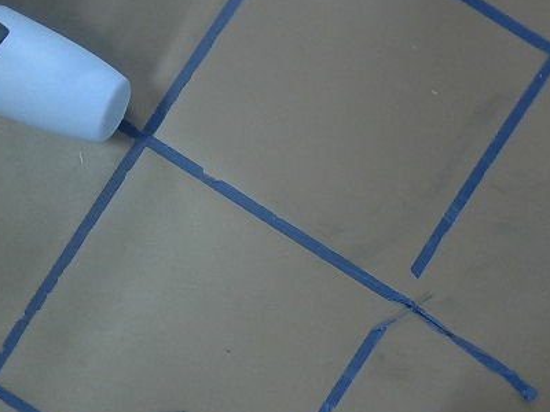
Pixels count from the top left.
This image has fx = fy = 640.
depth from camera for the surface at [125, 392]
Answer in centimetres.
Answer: 52.7
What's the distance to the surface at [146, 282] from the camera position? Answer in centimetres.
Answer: 52.7
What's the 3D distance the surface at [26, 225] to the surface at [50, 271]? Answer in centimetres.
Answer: 4.1
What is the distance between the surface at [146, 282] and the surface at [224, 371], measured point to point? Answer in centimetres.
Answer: 9.5
